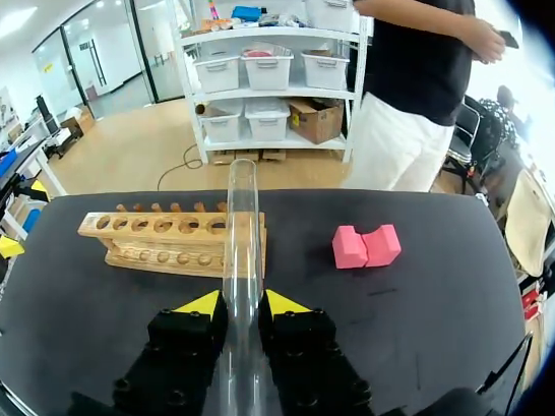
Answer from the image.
> Tell me if the point at (279, 187) is nearer to the camera than 700 mm.
nope
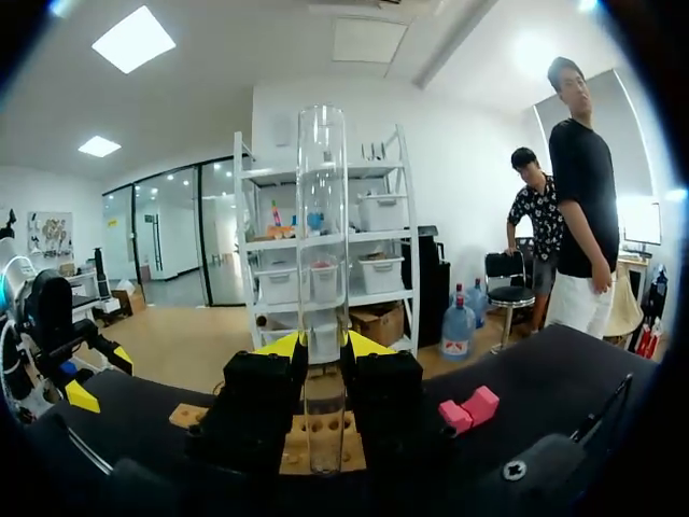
> Tell me if the upright test tube located at (321, 215) is nearer to the camera than 40 mm.
nope
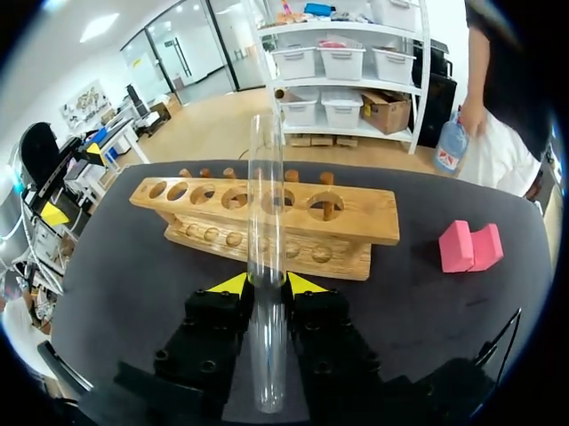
> Tell me if the wooden rack located at (355, 222) is nearer to the camera than 70 mm.
nope
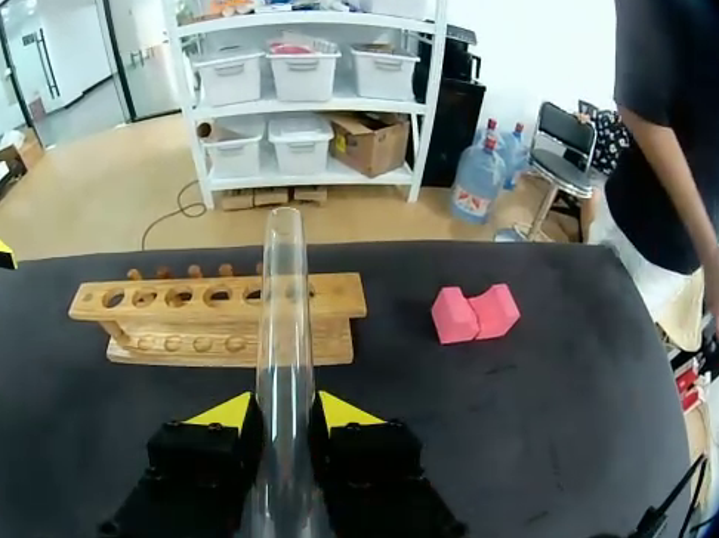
> Tell me if the wooden test tube rack located at (218, 317) is nearer to the camera than 300 mm.
yep
